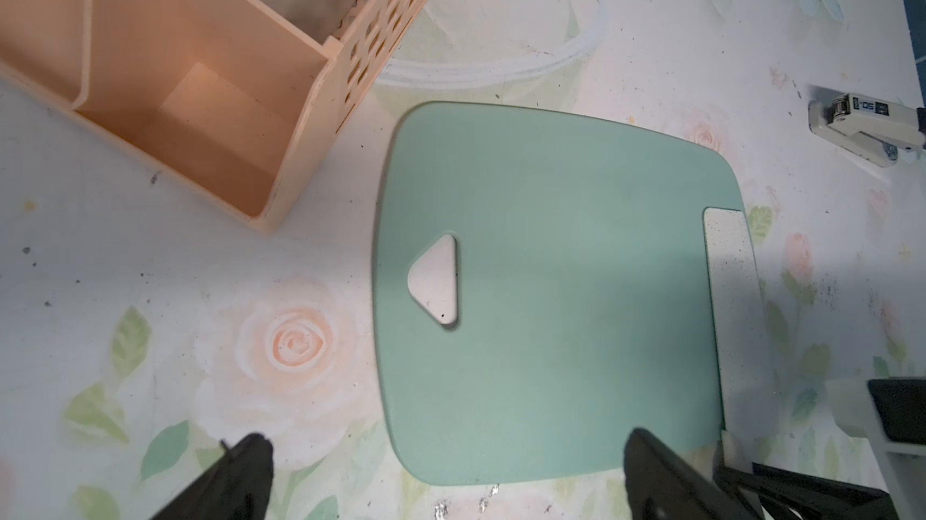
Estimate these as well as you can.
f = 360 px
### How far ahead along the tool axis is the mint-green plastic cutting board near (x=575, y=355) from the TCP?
131 mm

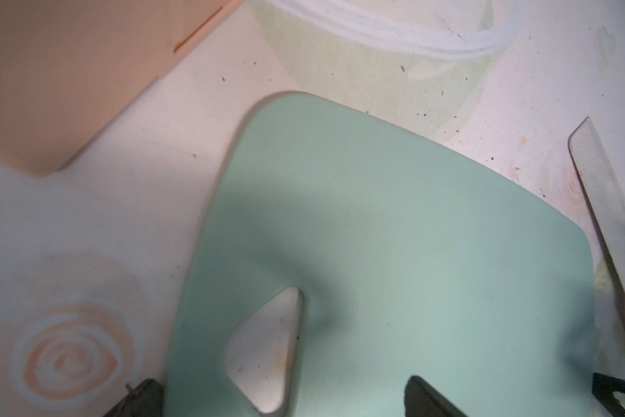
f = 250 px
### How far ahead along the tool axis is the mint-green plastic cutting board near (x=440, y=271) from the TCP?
56 mm

